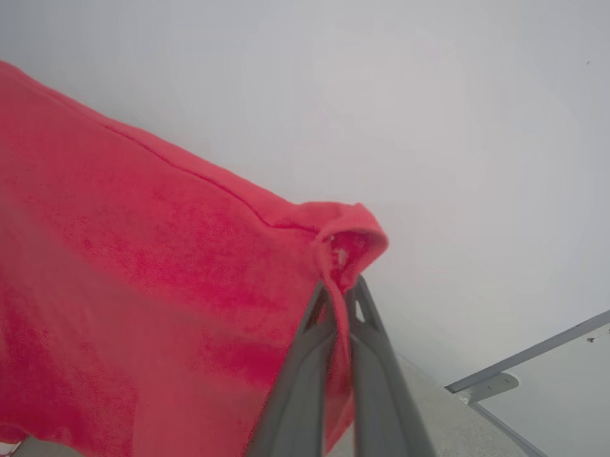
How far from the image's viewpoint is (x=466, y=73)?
1.002 ft

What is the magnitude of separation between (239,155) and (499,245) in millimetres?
419

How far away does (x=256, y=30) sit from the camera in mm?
396

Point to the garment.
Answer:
[117,286]

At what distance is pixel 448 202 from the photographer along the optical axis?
0.395 m

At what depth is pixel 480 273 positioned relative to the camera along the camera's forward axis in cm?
43.1

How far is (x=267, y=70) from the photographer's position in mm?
421

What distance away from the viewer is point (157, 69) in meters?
0.487

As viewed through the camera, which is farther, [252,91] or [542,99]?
[252,91]

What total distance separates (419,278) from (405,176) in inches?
7.18

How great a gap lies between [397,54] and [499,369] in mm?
513

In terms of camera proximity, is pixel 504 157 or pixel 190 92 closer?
pixel 504 157

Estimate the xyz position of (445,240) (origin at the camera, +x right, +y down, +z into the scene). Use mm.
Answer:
(199, 17, 429)

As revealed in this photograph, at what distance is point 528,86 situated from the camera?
0.282m

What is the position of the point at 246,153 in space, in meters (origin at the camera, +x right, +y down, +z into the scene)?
(-0.095, -0.123, 0.528)

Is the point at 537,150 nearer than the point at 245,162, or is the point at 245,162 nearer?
the point at 537,150

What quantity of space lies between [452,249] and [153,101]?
0.512 m

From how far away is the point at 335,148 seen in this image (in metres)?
0.437
